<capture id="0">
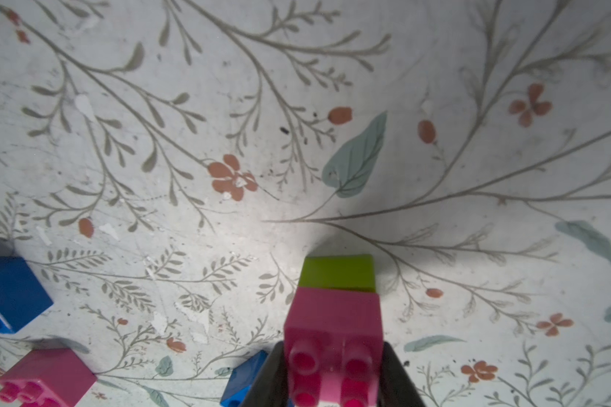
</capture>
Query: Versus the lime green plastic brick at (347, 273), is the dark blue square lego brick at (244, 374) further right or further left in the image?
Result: left
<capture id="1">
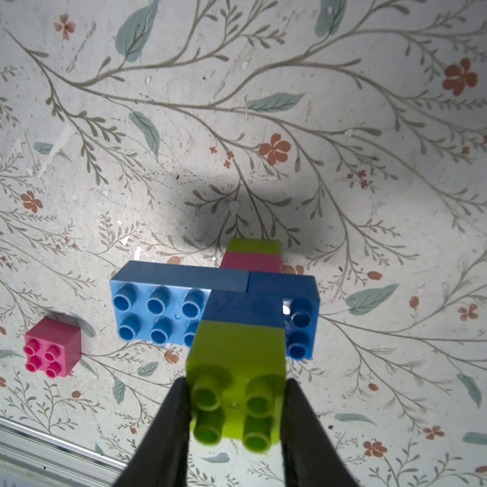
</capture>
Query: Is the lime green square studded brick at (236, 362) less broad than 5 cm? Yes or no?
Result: yes
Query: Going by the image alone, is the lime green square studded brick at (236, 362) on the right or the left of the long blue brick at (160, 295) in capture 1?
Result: right
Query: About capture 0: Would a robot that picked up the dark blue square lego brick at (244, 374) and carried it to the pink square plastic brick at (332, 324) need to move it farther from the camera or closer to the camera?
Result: closer
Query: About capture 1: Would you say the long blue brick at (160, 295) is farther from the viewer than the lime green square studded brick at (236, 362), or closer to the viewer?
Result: farther
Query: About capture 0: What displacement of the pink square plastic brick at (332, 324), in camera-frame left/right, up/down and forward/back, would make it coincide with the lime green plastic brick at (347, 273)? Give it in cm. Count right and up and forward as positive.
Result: (+0.6, +1.0, +2.3)
